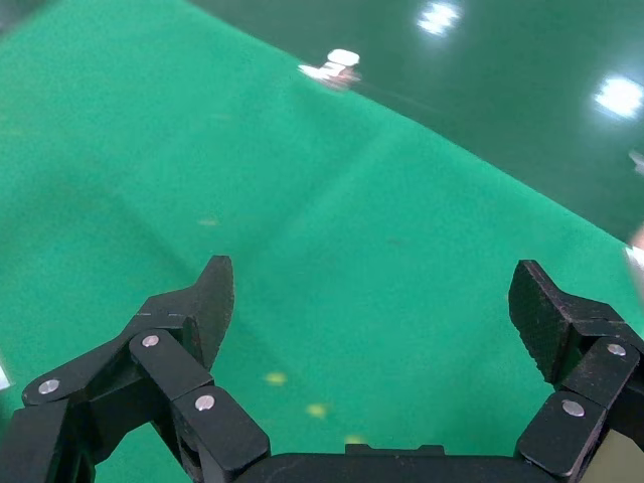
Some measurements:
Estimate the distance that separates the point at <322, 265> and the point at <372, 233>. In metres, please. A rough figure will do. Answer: 0.06 m.
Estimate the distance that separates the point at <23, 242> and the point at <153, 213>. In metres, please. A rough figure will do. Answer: 0.20 m.
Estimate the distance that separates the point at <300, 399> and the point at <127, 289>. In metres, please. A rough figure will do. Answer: 0.26 m.
